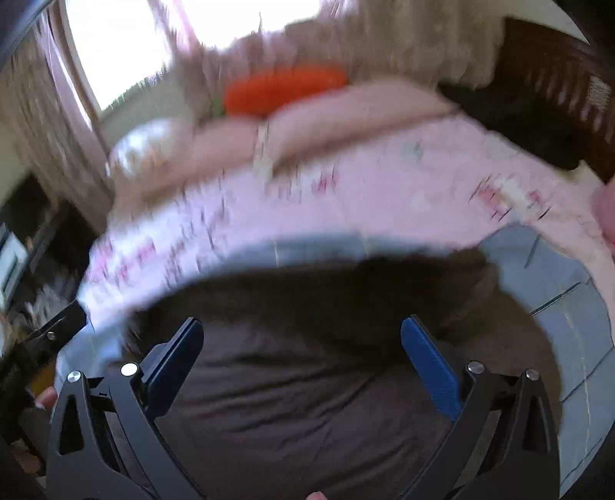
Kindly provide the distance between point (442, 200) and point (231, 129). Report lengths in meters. 0.605m
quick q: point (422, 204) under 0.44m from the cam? yes
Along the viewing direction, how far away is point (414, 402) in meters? 0.163m
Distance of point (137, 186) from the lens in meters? 0.649m
